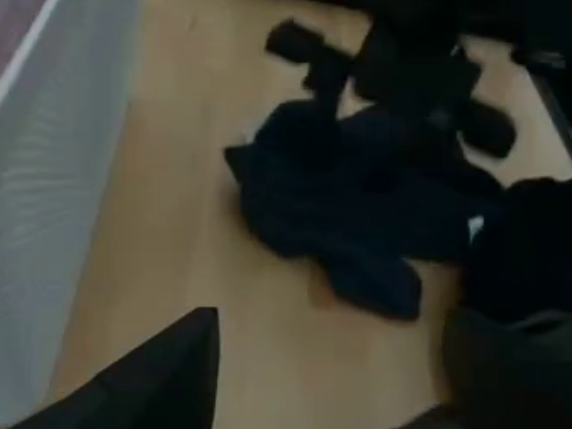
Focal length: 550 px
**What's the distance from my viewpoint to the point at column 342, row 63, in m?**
About 0.392 meters.

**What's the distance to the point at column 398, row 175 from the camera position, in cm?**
I'd estimate 44.1 centimeters.

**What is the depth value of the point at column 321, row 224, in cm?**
Maybe 41.0 centimeters.

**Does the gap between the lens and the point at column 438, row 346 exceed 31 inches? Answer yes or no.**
No.

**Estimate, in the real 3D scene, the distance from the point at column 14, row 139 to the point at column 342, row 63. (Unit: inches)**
~10.7 inches

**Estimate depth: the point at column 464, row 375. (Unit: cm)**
The camera is 9.4 centimeters from the point at column 464, row 375.

